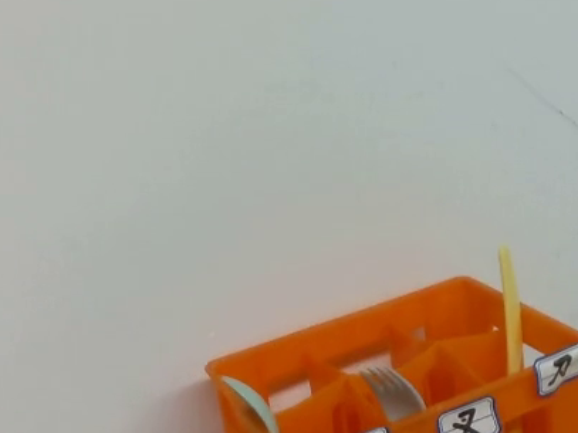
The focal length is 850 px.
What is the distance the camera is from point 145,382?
562 millimetres

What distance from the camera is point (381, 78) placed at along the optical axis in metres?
0.573

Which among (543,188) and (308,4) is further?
(543,188)

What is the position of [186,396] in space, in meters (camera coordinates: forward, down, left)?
(0.576, 0.122, 0.069)

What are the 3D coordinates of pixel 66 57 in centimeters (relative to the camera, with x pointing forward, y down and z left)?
(49.4, -8.9, 12.4)

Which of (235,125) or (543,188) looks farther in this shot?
(543,188)

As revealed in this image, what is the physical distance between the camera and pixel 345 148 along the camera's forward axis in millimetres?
576

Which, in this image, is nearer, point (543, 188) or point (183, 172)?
point (183, 172)

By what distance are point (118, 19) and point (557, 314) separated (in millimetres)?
414

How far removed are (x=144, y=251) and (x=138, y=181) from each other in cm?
4.5

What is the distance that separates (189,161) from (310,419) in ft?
0.574

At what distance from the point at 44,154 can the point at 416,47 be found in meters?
0.250

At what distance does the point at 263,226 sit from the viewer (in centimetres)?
56.7

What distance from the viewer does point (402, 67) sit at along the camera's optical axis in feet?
1.893

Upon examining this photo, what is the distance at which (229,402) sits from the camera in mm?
503

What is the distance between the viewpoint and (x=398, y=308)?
598 mm

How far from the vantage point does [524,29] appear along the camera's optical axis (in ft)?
1.995

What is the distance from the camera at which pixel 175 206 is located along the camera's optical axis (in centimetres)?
54.0

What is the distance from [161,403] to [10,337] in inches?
4.28

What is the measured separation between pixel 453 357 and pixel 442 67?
199 millimetres

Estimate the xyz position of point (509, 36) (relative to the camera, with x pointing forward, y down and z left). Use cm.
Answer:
(60.4, -12.6, -15.4)
